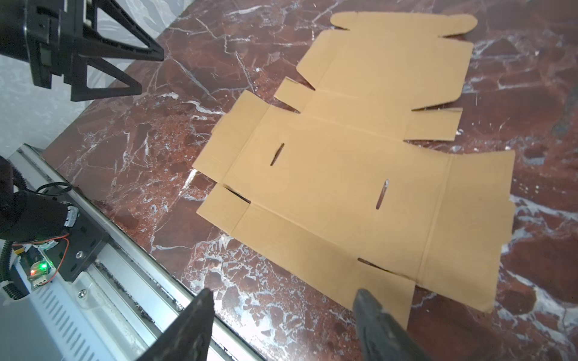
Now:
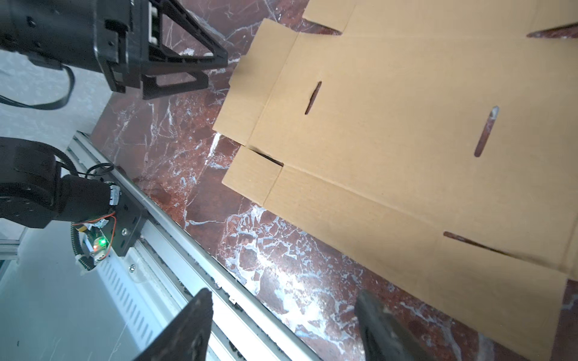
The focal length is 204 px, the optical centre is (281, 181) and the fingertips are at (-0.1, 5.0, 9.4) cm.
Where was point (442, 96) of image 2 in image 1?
[359, 168]
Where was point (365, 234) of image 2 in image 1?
[308, 259]
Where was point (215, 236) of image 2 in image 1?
[182, 260]
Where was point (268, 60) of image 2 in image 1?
[245, 119]
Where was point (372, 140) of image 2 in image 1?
[316, 191]
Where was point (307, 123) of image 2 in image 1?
[271, 172]
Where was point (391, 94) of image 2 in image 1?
[330, 161]
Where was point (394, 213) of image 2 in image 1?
[328, 244]
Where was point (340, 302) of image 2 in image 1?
[287, 313]
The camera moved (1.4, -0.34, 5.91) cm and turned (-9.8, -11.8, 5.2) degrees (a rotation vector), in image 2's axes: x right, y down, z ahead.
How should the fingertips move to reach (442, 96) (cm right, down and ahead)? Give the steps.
In image 1: (359, 168)
Lens distortion: small
Corrected for the turn = (359, 168) rotated by (9.8, 11.8, -5.2) degrees = (412, 118)
Shift in x = 412 - 442 = -30 px
Pixels from centre = 412 - 281 = 131 px
Depth = (focal length × move right - pixels from centre × move ahead) / shift = (204 × 1.4 - 131 × 5.91) / (-30) = (285.6 - 774.21) / (-30) = -488.61 / (-30) = 16.3 cm
Right of the camera ≈ 12.9 cm
Down from the camera ≈ -6.4 cm
From the fingertips = (right, down, depth) - fingertips = (12.9, -6.4, 16.3) - (-0.1, 5.0, 9.4) = (13.0, -11.4, 6.9) cm
Between the fingers? no
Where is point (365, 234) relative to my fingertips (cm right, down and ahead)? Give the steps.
In image 1: (308, 259)
Lens distortion: small, but non-square pixels can throw off triangulation
Estimated depth ≈ 16.7 cm
Right of the camera ≈ 6.9 cm
Down from the camera ≈ 4.0 cm
From the fingertips = (right, down, depth) - fingertips = (6.9, 4.0, 16.7) - (-0.1, 5.0, 9.4) = (7.0, -1.0, 7.3) cm
Between the fingers? no
